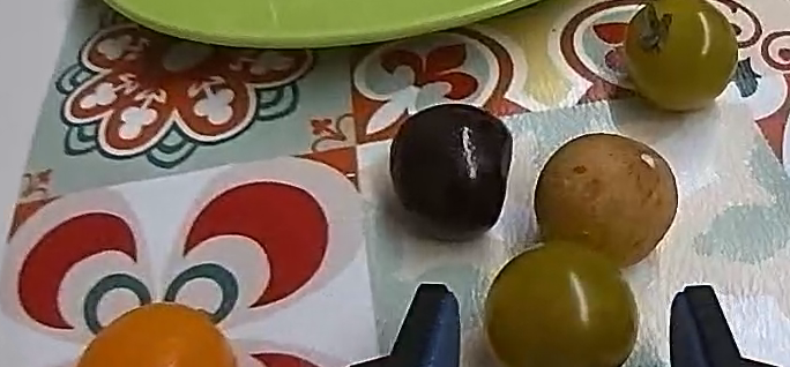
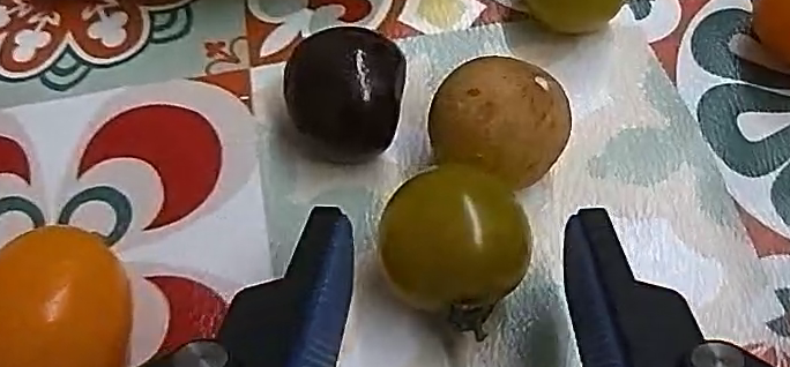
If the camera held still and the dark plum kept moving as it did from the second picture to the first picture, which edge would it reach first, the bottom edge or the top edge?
The bottom edge.
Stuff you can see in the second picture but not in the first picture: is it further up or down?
Down.
